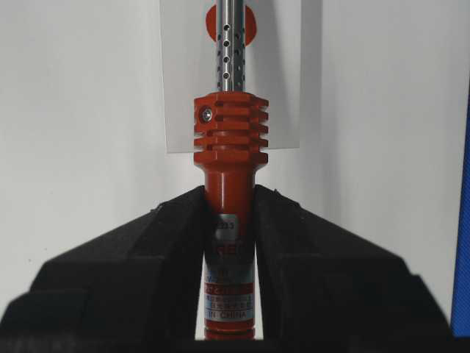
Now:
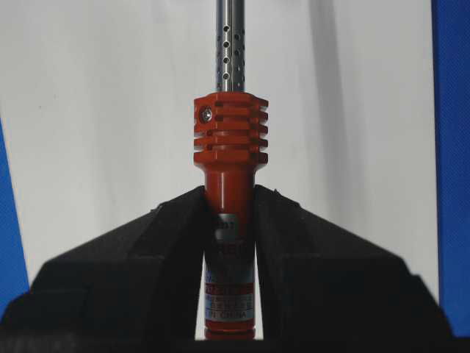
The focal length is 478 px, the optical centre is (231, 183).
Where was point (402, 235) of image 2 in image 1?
out of view
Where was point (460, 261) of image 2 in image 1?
out of view
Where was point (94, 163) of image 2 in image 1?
hidden
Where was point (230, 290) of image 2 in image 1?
moved
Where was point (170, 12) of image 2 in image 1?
[176, 159]
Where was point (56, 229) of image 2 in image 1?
out of view
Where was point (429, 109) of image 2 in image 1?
[450, 261]
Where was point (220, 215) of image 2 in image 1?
moved
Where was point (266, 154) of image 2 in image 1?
on the gripper
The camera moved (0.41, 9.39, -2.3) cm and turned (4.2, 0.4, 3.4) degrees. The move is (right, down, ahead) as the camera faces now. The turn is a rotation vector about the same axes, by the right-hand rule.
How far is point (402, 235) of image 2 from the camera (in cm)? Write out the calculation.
Same point in image 1: out of view, so can't triangulate
Estimated depth ≈ 27.7 cm
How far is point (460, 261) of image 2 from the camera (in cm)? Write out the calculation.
Same point in image 1: out of view, so can't triangulate
Estimated depth ≈ 29.0 cm
